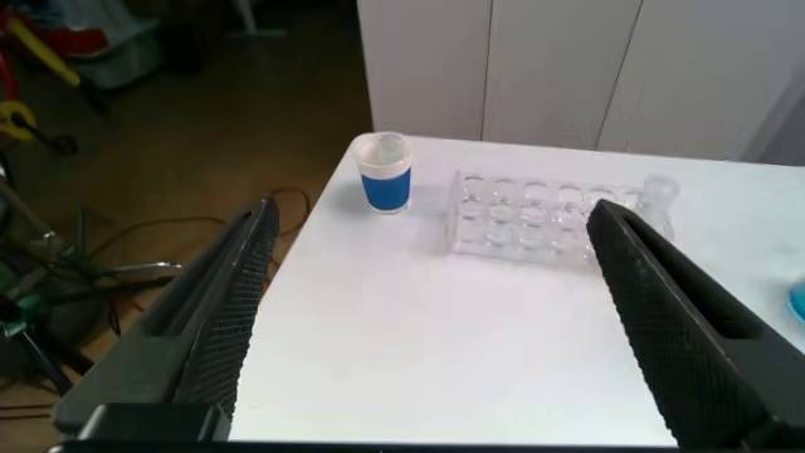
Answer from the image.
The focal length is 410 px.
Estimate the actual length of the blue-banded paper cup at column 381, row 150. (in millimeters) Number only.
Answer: 109
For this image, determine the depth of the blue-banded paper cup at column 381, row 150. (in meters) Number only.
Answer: 0.531
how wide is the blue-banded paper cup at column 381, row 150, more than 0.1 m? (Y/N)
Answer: N.
